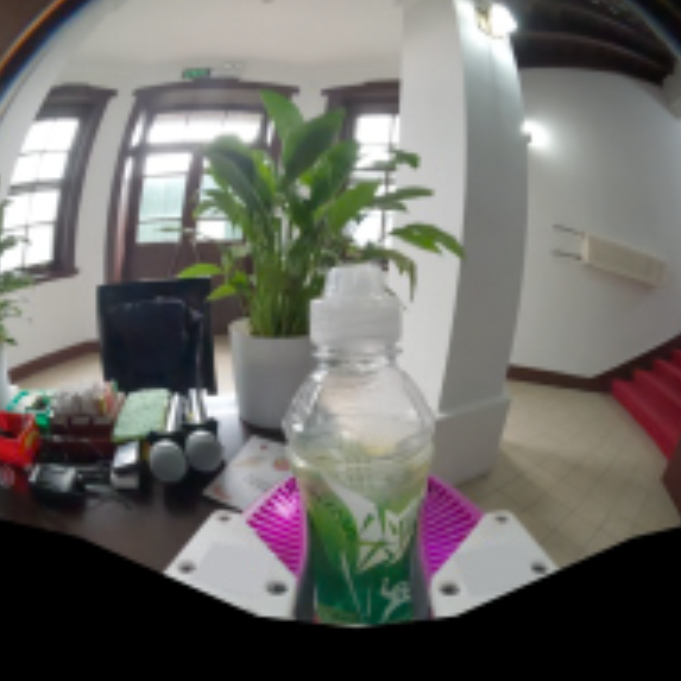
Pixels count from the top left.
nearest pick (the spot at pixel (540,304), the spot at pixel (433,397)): the spot at pixel (433,397)
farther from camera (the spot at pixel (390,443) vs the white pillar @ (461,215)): the white pillar @ (461,215)
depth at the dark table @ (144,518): 10.2 inches
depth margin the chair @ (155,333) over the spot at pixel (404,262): 11.6 inches
